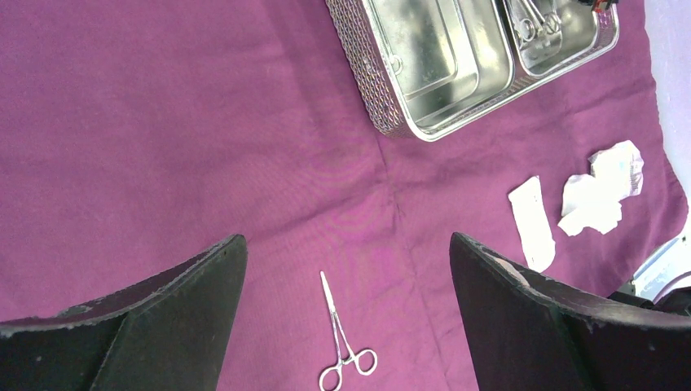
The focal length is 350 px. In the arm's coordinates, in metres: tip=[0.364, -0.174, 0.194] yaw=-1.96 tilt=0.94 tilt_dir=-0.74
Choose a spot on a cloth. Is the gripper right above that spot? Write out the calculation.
Cloth: at (191, 136)
Spot straight below the gripper: (260, 214)
Gap right in the image ≈ -0.056 m
Gap up in the image ≈ 0.065 m
Image right, in the arm's axes = (cos(yaw), sin(yaw)) = (cos(-1.96), sin(-1.96)) = (-0.379, -0.925)
Image up, in the arm's axes = (-sin(yaw), cos(yaw)) = (0.925, -0.379)
Move = gap right · image right + gap up · image up = -0.056 · (-0.379, -0.925) + 0.065 · (0.925, -0.379) = (0.081, 0.027) m
Target = tip + move = (0.364, -0.174) + (0.081, 0.027) = (0.445, -0.147) m
Distance to move = √(0.081² + 0.027²) = 0.085 m
Lined up (within 0.02 m)? 0.085 ≥ 0.02, so no
